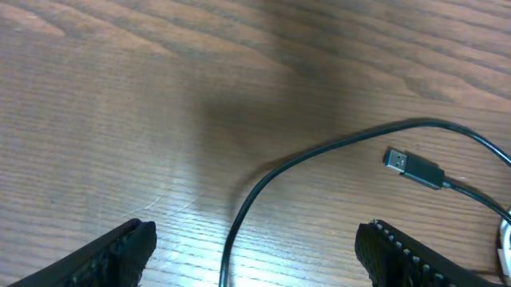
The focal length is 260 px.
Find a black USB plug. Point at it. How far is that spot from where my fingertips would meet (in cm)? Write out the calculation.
Where the fingertips would meet: pixel (254, 235), depth ~ 9.5 cm
Black USB plug: pixel (423, 171), depth ~ 17.6 cm
Forward = object depth - fingertip depth = 17.6 - 9.5 = 8.1 cm
Right of the fingertips ~ 11.5 cm
Down from the fingertips ~ -1.4 cm
Distance = sqrt(forward**2 + right**2 + down**2) = sqrt(8.1**2 + 11.5**2 + (-1.4)**2) = 14.1 cm
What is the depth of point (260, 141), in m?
0.176
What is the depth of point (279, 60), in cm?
18.1
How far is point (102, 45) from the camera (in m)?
0.176
